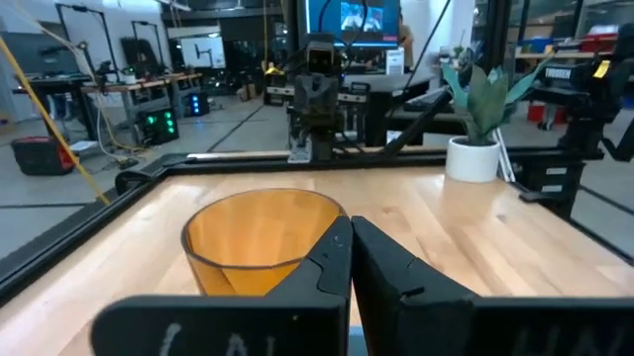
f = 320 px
Prompt: So how much further back is the white pot at <474, 148> than the cup at <259, 229>, then?
(A) 40.1 centimetres (B) 61.9 centimetres
Response: A

Prompt: Length of the straight line joining the white pot at <474, 148> and the cup at <259, 229>?
(A) 26.1 centimetres (B) 12.8 centimetres (C) 53.5 centimetres
Response: C

Prompt: Could you estimate how far the surface at <75, 75> is from the camera?
(A) 356.4 centimetres (B) 184.3 centimetres
Response: A

Prompt: Looking at this photo, is the surface at <495, 165> farther from the camera than the surface at <500, 253>?
(A) Yes (B) No
Response: A

